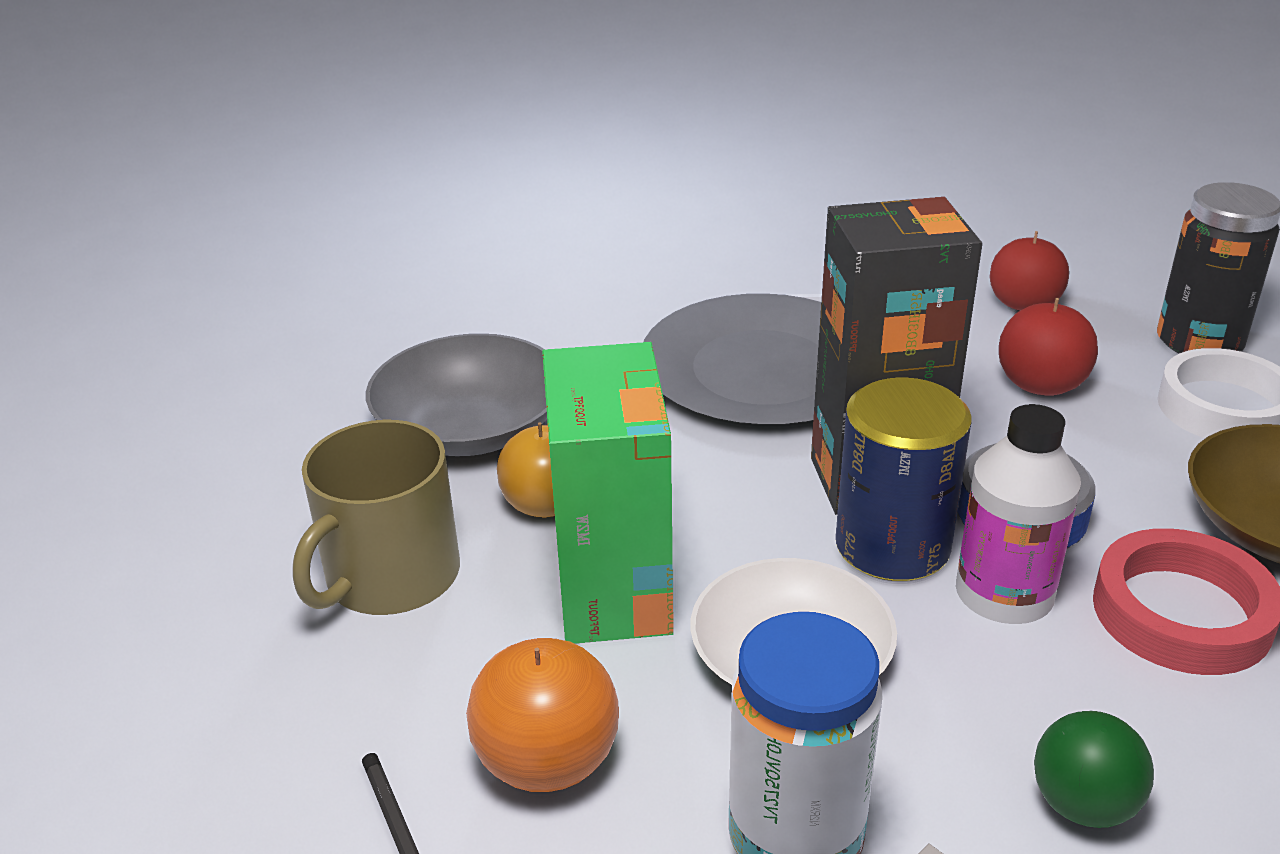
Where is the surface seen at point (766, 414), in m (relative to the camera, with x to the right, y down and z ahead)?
(0.093, -0.009, 0.923)

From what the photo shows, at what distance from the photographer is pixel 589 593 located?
72.9cm

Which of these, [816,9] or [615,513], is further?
[816,9]

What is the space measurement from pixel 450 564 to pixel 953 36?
46.41 inches

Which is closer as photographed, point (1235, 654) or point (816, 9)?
point (1235, 654)

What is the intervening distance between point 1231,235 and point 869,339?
35.0cm

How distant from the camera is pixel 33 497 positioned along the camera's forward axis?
88.3cm

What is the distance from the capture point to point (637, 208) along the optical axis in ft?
4.086

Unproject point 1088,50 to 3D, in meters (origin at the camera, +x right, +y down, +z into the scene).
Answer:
(0.570, -0.479, 1.596)

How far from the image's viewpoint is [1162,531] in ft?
2.581

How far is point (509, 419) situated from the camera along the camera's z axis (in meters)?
0.941

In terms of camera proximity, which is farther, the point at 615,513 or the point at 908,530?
the point at 908,530

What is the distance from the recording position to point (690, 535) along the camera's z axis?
83.2 cm

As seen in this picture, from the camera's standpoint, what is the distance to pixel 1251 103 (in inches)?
56.50

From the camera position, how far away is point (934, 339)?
0.775m

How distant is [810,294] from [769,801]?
58.1cm

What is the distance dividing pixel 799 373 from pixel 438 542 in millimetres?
347
